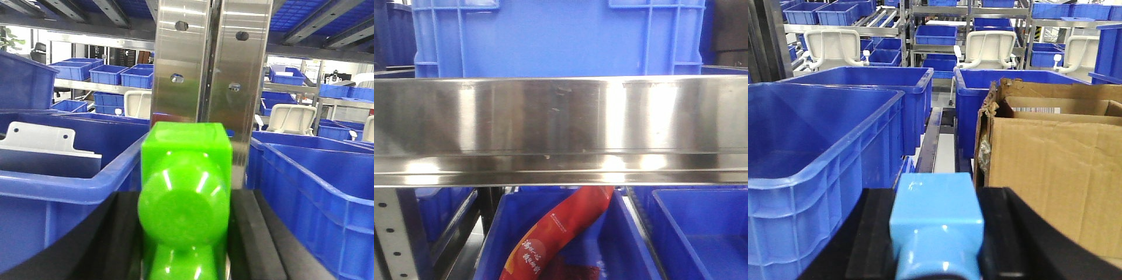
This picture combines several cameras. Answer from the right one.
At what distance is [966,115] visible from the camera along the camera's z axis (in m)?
0.654

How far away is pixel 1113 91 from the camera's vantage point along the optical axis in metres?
0.517

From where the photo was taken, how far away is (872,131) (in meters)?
0.402

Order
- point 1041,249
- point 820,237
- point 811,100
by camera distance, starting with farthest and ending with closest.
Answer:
point 811,100
point 820,237
point 1041,249

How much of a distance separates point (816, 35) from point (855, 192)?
77.63 inches

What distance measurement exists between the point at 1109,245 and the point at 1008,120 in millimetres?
188

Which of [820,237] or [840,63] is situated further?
[840,63]

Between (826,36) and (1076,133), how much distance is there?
205.5cm

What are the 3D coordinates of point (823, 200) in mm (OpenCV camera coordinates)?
(-103, 65, 269)

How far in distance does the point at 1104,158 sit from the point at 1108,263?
283mm

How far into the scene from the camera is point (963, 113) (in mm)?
654

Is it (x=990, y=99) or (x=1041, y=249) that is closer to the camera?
(x=1041, y=249)

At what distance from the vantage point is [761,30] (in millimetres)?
743

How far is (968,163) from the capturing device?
67.9cm

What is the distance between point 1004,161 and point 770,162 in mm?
517

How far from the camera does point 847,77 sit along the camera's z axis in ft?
3.439

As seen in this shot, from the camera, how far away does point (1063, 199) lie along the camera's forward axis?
330 millimetres

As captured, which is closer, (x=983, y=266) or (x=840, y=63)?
(x=983, y=266)

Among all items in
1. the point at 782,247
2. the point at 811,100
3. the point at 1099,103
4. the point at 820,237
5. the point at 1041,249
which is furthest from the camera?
the point at 811,100

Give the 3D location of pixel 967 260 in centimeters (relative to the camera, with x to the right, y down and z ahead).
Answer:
(0.9, 3.6, 8.1)

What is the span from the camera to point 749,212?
0.732 ft

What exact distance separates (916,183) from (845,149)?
0.214 m

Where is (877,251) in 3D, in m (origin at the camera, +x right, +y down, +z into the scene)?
(-0.015, 0.032, 0.077)
